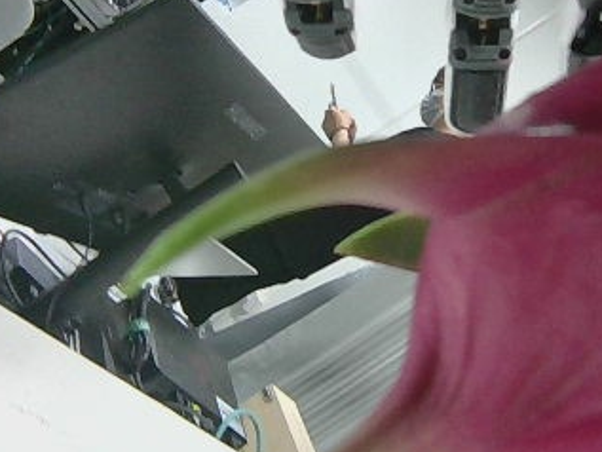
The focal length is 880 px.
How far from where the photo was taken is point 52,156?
1.010 metres

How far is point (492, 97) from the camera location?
0.739ft

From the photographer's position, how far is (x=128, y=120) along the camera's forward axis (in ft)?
3.348

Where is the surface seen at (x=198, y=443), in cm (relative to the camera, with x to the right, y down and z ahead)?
(-13.4, 28.9, 123.7)

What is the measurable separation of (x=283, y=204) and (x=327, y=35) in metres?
0.056

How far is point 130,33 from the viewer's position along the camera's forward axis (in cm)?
89.9

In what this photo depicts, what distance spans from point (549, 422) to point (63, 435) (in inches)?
32.26

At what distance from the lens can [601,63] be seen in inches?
4.94

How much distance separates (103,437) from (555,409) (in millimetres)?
896

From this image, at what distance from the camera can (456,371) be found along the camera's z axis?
121 millimetres

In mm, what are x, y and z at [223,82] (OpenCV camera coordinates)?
(-92, -170, 1045)

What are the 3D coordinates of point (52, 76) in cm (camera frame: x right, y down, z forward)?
(-24.7, -15.0, 90.2)

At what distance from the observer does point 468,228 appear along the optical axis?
0.398 feet

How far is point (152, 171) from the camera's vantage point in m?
1.126

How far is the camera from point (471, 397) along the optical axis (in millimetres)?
120
